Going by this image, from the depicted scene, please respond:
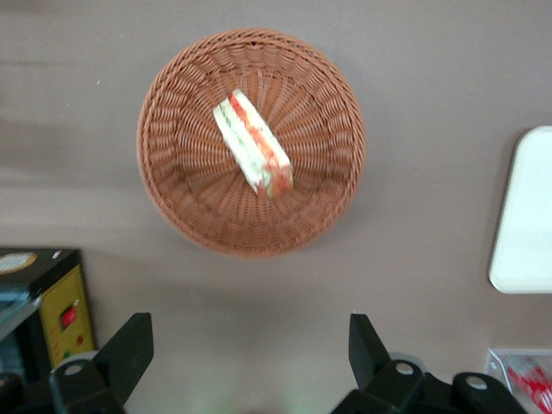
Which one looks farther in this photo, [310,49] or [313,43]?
[313,43]

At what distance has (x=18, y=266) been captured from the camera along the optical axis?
457 mm

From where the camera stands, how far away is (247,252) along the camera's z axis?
471 millimetres

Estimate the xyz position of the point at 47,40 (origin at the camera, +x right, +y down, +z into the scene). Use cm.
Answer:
(-30.5, -22.5, 43.9)

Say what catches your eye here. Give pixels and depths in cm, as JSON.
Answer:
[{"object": "basket", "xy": [173, 185], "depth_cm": 47.0}, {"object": "tray", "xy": [525, 216], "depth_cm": 51.9}, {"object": "sandwich", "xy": [253, 143], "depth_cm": 38.0}]

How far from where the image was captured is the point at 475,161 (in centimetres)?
49.5

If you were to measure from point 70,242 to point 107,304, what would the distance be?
4.65 inches

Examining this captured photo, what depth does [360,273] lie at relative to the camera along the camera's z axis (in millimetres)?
546

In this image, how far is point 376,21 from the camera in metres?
0.44

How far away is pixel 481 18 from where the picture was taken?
1.439 feet

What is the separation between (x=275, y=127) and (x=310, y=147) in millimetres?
57

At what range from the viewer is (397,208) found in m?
0.51

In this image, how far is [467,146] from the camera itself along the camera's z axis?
1.601ft

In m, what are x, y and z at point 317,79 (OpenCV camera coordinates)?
(0.050, -0.167, 0.423)

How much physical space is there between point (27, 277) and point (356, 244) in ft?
1.51

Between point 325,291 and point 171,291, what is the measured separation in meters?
0.26

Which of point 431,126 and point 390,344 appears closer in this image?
point 431,126

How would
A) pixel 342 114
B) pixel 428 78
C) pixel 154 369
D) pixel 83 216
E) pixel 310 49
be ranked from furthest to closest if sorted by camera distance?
1. pixel 154 369
2. pixel 83 216
3. pixel 428 78
4. pixel 342 114
5. pixel 310 49
